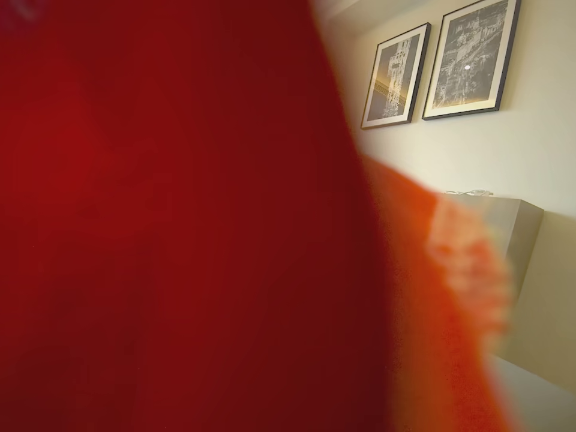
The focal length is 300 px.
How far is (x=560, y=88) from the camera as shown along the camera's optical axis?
1.23 m

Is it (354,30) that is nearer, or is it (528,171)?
(528,171)

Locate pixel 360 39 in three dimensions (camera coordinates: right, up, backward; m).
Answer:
(0.535, 1.311, -2.230)

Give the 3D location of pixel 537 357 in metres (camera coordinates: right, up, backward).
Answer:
(0.930, -0.529, -1.140)

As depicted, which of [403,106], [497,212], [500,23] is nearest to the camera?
[497,212]

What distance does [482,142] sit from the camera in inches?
56.95

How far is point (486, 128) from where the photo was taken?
4.728 feet

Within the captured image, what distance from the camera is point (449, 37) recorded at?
166.9 centimetres

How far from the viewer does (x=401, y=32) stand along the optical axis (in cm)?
193.9

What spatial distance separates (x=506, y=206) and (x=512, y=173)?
411 millimetres

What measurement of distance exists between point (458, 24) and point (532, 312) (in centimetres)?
147.8

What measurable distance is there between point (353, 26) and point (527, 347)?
2178 millimetres

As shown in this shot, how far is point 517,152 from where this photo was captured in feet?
4.34

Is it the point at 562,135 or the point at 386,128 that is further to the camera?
the point at 386,128

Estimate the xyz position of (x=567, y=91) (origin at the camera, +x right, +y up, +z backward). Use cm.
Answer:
(111.1, 49.6, -121.3)

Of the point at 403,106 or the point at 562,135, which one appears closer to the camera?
the point at 562,135

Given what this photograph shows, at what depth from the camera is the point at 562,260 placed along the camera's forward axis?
3.754 feet

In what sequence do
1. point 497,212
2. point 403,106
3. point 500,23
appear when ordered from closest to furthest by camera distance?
point 497,212, point 500,23, point 403,106

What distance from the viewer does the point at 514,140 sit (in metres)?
1.34

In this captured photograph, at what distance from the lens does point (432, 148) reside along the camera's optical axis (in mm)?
1640

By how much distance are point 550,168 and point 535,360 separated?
2.447ft

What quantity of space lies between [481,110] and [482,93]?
0.09 m

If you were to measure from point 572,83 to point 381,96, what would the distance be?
972 millimetres
